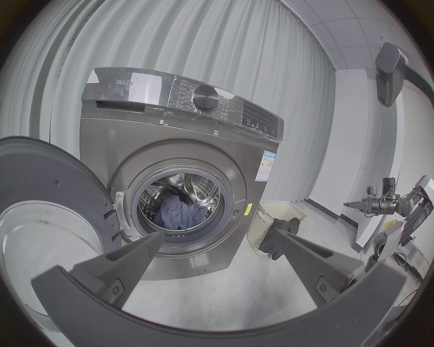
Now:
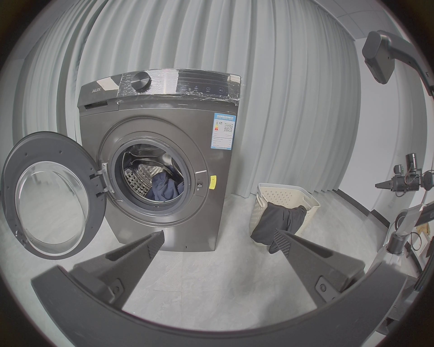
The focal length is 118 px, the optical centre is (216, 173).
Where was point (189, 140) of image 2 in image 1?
[239, 173]
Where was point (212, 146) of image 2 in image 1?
[256, 179]
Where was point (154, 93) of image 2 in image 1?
[218, 118]
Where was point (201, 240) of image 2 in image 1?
[221, 261]
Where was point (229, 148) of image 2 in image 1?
[266, 180]
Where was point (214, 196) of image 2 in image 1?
[244, 221]
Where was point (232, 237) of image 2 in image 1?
[237, 251]
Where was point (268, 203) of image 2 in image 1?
[275, 219]
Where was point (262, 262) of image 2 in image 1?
[268, 268]
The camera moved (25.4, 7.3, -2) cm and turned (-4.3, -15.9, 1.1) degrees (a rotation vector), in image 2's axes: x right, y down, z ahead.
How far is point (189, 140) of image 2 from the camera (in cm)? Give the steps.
In image 1: (239, 173)
Lens distortion: small
Without the rotation = (239, 173) rotated by (4.3, 15.9, -1.1) degrees = (276, 163)
Shift in x = 276 - 189 = 87 px
Pixels from centre = 276 - 216 = 60 px
Depth = (focal length * move right - pixels from centre * move ahead) / shift = (118 * 25.4 - 60 * (-2)) / 87 = (2997.2 - (-120)) / 87 = 3117.2 / 87 = 35.8 cm
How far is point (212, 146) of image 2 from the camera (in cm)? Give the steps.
In image 1: (256, 179)
Lens distortion: small
Without the rotation = (256, 179) rotated by (4.3, 15.9, -1.1) degrees = (297, 169)
Shift in x = 297 - 212 = 85 px
Pixels from centre = 297 - 216 = 81 px
Depth = (focal length * move right - pixels from centre * move ahead) / shift = (118 * 25.4 - 81 * (-2)) / 85 = (2997.2 - (-162)) / 85 = 3159.2 / 85 = 37.2 cm
